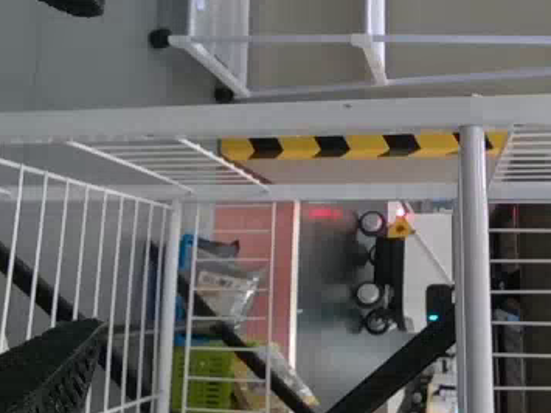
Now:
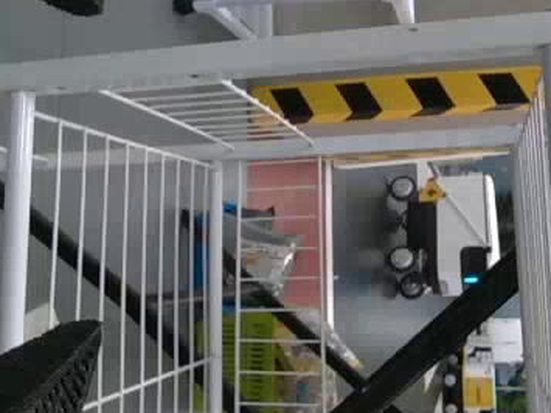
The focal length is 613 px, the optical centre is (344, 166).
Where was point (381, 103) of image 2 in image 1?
[349, 142]
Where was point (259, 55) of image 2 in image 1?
[210, 119]
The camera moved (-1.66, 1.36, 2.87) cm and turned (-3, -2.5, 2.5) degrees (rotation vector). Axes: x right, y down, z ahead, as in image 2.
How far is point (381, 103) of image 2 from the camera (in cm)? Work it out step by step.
Match in image 1: (349, 142)
Lens distortion: small
Without the rotation = (349, 142) rotated by (3, 2.5, -2.5) degrees = (374, 109)
Shift in x = 374 - 381 = -7 px, too small to triangulate
Depth ≈ 159.8 cm
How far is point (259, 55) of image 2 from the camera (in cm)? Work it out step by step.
Match in image 1: (210, 119)
Lens distortion: small
Without the rotation = (210, 119) rotated by (3, 2.5, -2.5) degrees = (235, 92)
Shift in y = 92 - 55 = 37 px
Pixels from centre = 92 - 166 = -74 px
Depth = (focal length × move down - pixels from centre × move ahead) / shift = (613 × 1.36 - (-74) × 2.87) / 37 = (833.68 - (-212.38)) / 37 = 1046.06 / 37 = 28.3 cm
